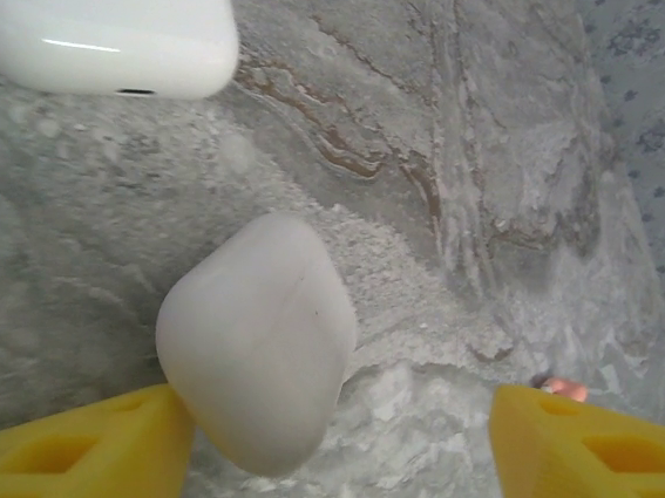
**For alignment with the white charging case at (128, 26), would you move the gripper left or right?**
Left

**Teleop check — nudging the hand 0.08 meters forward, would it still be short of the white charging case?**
No

